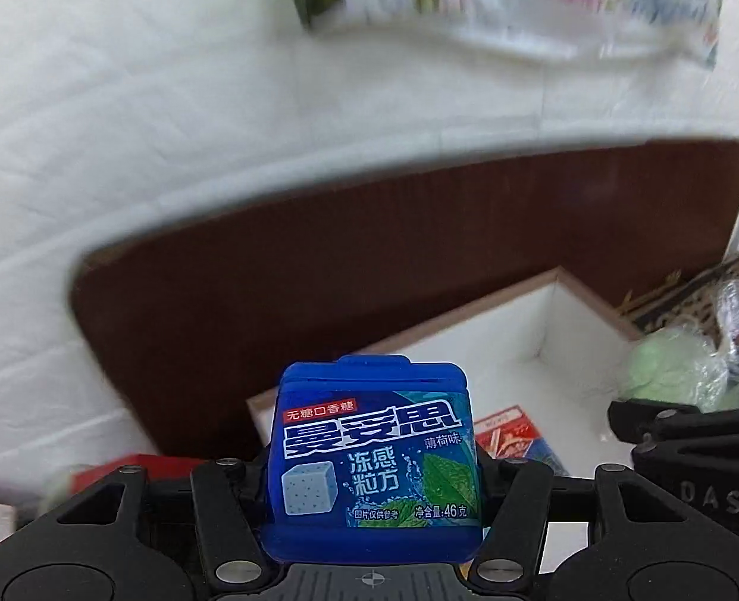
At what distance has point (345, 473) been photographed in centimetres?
9.8

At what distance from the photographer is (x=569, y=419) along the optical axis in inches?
15.50

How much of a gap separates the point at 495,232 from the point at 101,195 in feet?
0.92

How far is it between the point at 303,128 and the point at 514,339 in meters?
0.28

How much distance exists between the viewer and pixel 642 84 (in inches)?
13.91

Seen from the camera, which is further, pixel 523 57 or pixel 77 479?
pixel 523 57

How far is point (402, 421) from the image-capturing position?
0.352 ft

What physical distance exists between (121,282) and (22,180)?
0.293 ft

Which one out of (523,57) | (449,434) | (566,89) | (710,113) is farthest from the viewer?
(710,113)

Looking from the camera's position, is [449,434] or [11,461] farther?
[11,461]

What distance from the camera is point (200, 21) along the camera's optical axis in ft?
0.62

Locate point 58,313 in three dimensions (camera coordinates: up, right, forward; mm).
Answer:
(-4, -202, 237)

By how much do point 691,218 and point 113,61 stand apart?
0.63 m

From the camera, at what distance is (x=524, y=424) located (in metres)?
0.38

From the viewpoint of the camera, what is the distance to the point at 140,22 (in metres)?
0.18

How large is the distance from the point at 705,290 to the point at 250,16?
0.66 metres

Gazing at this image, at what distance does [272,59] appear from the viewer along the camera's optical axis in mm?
221

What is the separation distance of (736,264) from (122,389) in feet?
2.90

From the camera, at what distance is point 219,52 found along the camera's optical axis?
20.6 cm

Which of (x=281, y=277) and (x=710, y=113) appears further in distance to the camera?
(x=710, y=113)

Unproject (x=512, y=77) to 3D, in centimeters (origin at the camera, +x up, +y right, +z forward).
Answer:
(16.9, 10.7, 29.4)

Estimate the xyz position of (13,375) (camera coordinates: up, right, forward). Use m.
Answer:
(-0.047, -0.253, 0.239)

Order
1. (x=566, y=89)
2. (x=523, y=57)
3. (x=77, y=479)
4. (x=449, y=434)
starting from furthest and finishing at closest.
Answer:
(x=566, y=89) > (x=523, y=57) > (x=77, y=479) > (x=449, y=434)
